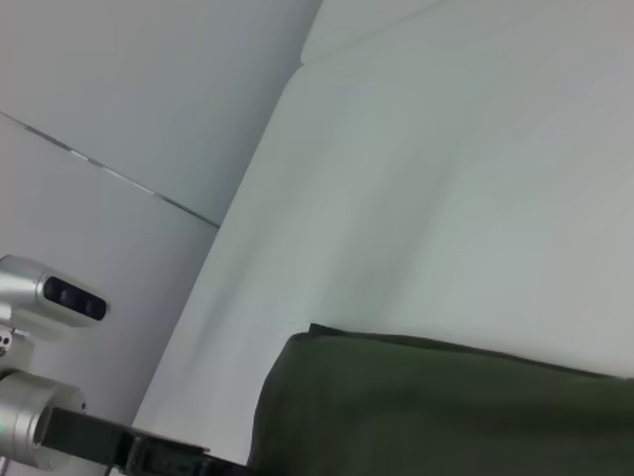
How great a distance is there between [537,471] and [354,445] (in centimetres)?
14.8

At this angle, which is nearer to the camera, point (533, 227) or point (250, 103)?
point (533, 227)

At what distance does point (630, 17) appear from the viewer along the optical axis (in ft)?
1.678

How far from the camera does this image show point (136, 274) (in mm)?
1020

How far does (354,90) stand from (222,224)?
244 millimetres

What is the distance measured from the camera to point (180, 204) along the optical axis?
1037 mm

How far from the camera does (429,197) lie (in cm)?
61.5

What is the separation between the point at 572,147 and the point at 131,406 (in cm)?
68.3

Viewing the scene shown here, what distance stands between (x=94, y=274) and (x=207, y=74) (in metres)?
0.272

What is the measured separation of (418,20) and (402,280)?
0.942 feet

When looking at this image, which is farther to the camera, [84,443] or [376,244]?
[376,244]

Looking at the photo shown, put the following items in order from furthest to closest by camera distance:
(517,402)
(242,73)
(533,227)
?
(242,73)
(533,227)
(517,402)

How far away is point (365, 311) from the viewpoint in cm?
61.9

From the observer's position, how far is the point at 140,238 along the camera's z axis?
1.019 metres

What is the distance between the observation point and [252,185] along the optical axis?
951 mm

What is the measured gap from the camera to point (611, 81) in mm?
499

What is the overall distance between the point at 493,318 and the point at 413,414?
0.071m

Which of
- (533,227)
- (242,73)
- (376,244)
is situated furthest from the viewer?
(242,73)

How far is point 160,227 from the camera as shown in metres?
1.028

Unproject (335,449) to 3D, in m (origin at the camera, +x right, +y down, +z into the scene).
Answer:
(0.011, 0.127, 0.525)

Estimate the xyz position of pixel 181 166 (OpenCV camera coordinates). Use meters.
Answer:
(-0.163, -0.087, 1.032)

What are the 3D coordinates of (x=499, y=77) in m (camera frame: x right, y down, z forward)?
(0.128, -0.113, 0.608)

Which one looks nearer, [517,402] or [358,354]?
[517,402]
